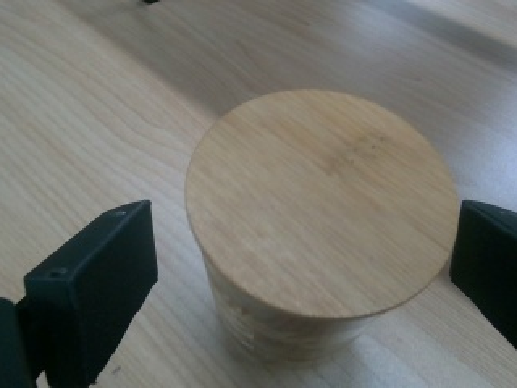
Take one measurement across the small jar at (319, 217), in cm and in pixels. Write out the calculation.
True size ≈ 7.0 cm
Endpoints: (202, 255), (449, 177)
Size in pixels = √((449 - 202)² + (255 - 177)²) = 259 px
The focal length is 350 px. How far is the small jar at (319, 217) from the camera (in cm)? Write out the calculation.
Distance = focal length · true size / size in pixels = 350 · 7.0 / 259 = 9.5 cm
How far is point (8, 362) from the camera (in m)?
0.048
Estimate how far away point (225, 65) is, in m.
0.238
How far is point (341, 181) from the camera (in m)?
0.096
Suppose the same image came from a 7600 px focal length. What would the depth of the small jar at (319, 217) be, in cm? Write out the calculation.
Distance = focal length · true size / size in pixels = 7600 · 7.0 / 259 = 205.4 cm
